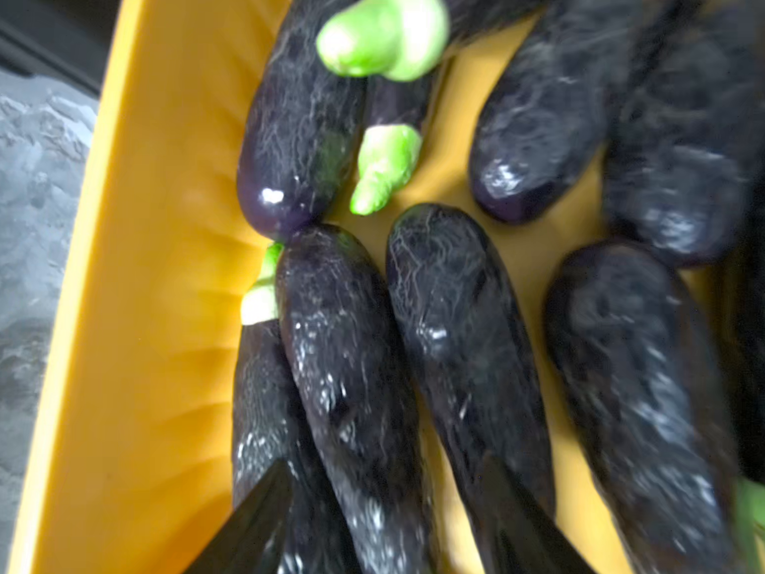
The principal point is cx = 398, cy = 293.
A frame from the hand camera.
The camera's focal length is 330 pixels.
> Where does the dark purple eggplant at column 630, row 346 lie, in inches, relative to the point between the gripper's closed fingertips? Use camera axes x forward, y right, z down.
(0.0, 2.7, -1.4)
